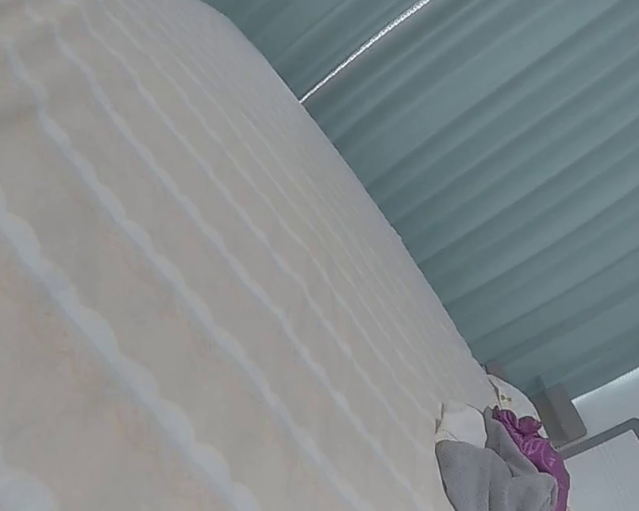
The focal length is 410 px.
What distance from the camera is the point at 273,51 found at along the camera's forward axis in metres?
1.553

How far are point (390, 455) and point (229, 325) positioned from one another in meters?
0.216

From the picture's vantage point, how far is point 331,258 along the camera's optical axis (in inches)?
21.36

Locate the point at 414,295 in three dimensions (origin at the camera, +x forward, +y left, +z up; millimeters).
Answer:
(980, -225, -90)

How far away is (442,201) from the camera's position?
5.279 ft

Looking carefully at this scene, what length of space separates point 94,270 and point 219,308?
0.093m

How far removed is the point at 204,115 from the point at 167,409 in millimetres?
377

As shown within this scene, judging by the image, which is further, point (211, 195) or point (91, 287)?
point (211, 195)

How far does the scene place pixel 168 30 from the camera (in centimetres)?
58.5

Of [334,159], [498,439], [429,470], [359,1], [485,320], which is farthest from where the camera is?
[485,320]

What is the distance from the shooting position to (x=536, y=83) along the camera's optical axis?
1.435 meters

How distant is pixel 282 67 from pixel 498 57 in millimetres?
788

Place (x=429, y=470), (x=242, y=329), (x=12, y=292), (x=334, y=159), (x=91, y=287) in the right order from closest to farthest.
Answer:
(x=12, y=292) → (x=91, y=287) → (x=242, y=329) → (x=429, y=470) → (x=334, y=159)

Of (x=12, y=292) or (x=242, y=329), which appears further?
(x=242, y=329)

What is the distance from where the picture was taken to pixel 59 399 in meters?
0.131

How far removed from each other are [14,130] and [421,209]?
154.9 cm

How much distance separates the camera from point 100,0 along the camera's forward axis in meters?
0.429

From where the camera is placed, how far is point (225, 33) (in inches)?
41.00

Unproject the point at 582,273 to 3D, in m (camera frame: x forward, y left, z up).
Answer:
(1.579, -1.060, -0.035)

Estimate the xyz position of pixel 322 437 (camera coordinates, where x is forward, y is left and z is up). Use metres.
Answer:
(0.279, -0.006, -0.129)

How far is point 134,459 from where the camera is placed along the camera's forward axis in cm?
14.4

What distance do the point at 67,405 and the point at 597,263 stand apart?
73.62 inches

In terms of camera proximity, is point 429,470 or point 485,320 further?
point 485,320
